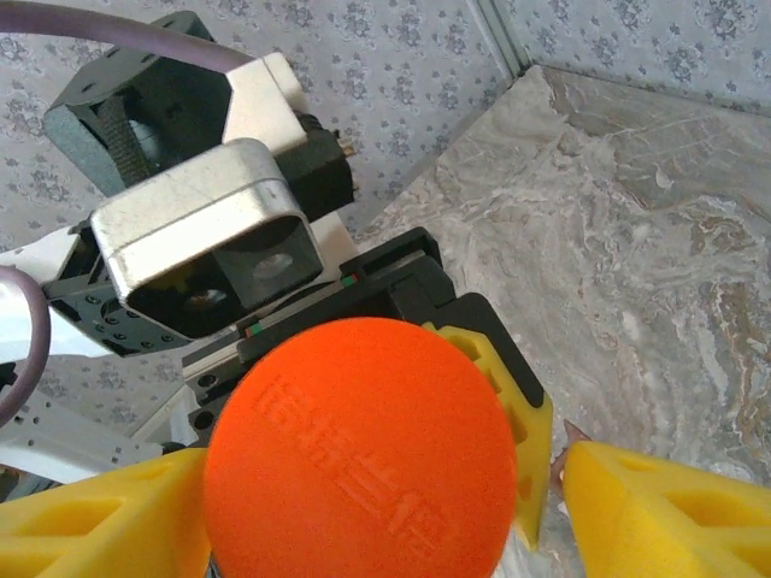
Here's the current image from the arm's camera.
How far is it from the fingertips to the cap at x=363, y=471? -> 2.6 centimeters.
